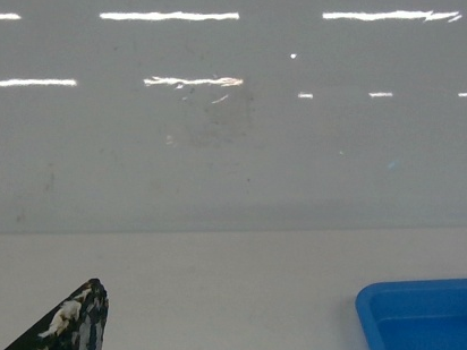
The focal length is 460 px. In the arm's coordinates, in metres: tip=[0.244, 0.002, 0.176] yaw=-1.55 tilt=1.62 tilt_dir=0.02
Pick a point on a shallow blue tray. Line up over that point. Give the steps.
Shallow blue tray: at (422, 348)
Spot straight below the gripper: below the image
Gap right in the image ≈ 0.141 m
Gap up in the image ≈ 0.229 m
Image right, in the arm's axes = (cos(yaw), sin(yaw)) = (cos(-1.55), sin(-1.55)) = (0.021, -1.000)
Image up, in the arm's axes = (-sin(yaw), cos(yaw)) = (1.000, 0.021)
Move = gap right × image right + gap up × image up = 0.141 × (0.021, -1.000) + 0.229 × (1.000, 0.021) = (0.232, -0.136) m
New position = tip + move = (0.244, 0.002) + (0.232, -0.136) = (0.476, -0.134) m
Distance to move = √(0.232² + (-0.136)²) = 0.269 m
Lined up already (within 0.02 m)? 0.269 ≥ 0.02, so no
